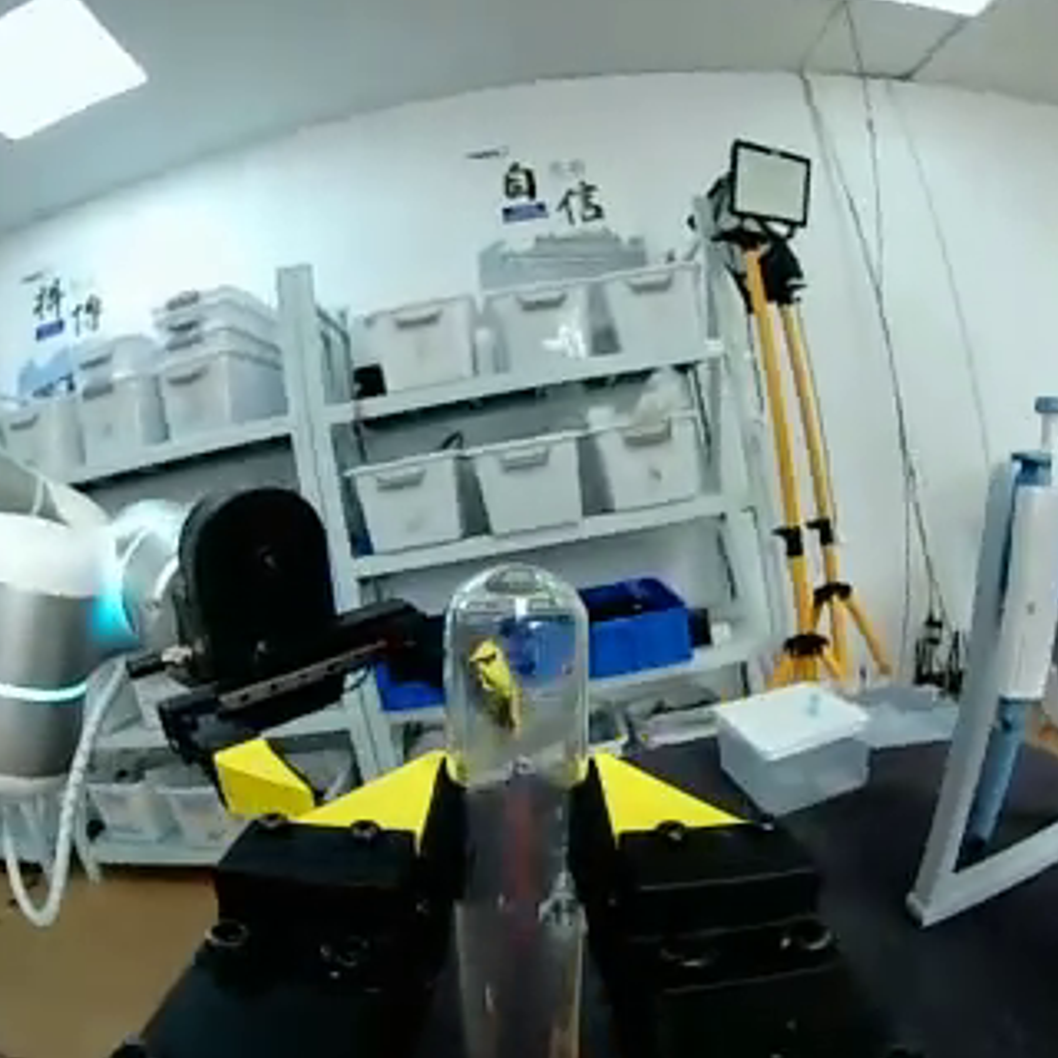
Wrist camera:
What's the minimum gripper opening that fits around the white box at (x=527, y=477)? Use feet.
0.9 ft.
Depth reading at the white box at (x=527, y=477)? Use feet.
5.8 ft.
